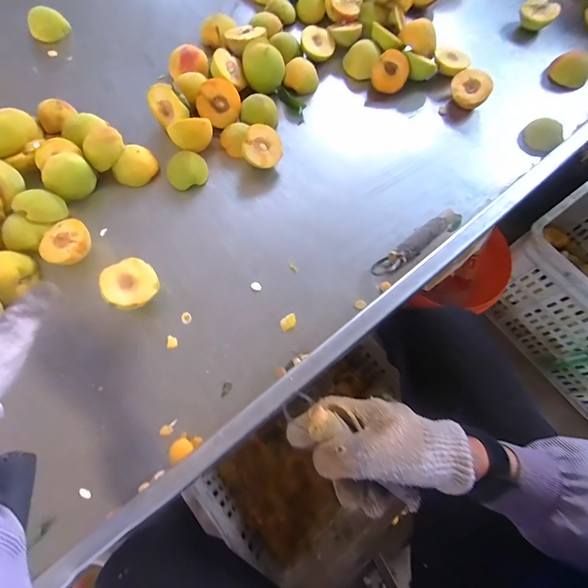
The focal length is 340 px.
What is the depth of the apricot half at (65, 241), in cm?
44.0
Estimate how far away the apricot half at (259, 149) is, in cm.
49.1
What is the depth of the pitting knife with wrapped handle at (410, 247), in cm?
45.7
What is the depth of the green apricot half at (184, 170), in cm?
49.0
